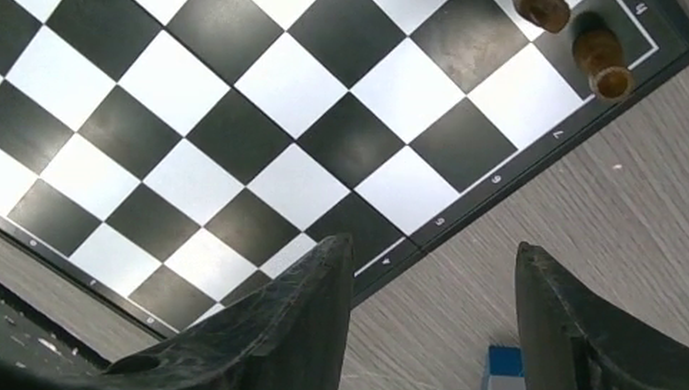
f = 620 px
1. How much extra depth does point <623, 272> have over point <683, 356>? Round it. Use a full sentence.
The extra depth of point <623, 272> over point <683, 356> is 21cm.
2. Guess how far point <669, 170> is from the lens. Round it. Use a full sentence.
Looking through the camera, point <669, 170> is about 25cm away.
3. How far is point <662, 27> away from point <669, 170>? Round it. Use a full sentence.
The vector from point <662, 27> to point <669, 170> has a length of 7cm.
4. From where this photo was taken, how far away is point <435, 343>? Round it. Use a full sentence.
Along the camera's viewing axis, point <435, 343> is 33cm out.
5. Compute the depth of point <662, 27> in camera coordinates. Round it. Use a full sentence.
From where the picture was taken, point <662, 27> is about 20cm away.
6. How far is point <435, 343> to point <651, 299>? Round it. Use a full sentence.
A straight line from point <435, 343> to point <651, 299> would be 11cm long.
